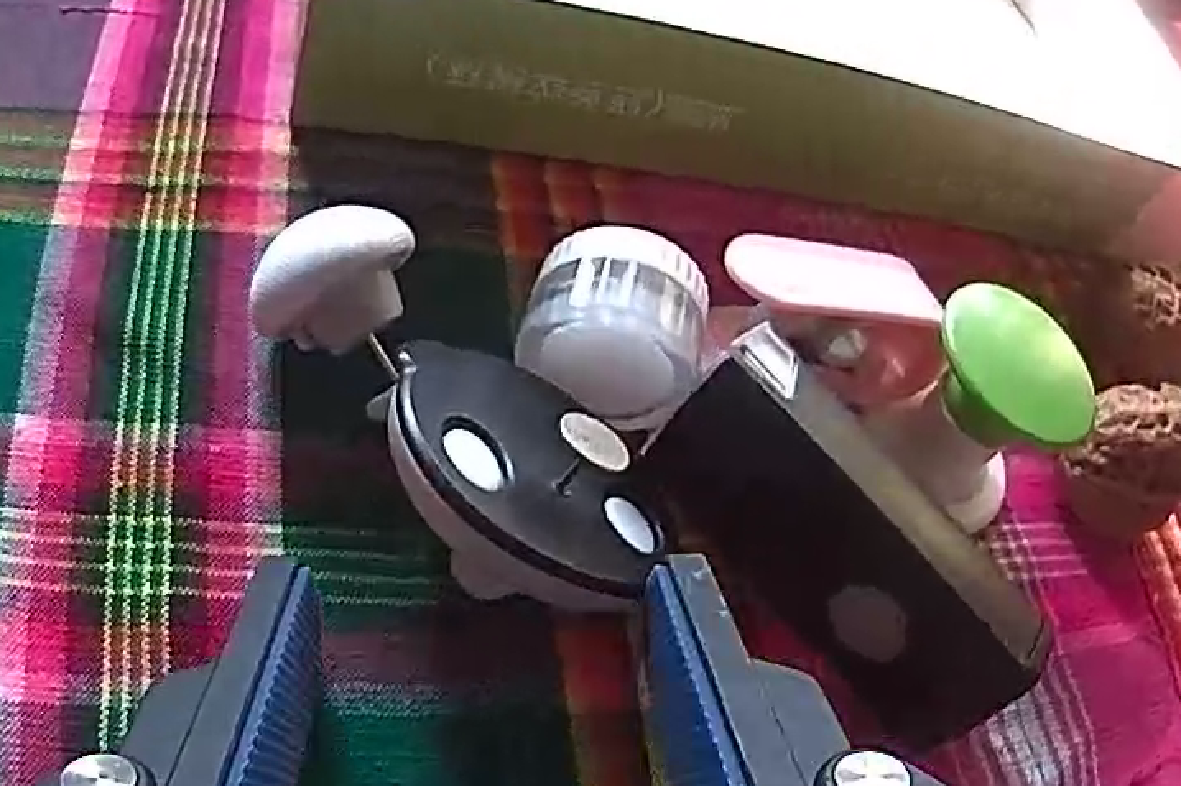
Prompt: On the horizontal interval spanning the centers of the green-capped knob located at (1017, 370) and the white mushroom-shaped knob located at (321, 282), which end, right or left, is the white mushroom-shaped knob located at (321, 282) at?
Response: left

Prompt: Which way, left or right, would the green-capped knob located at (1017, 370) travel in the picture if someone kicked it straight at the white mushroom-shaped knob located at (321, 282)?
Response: left

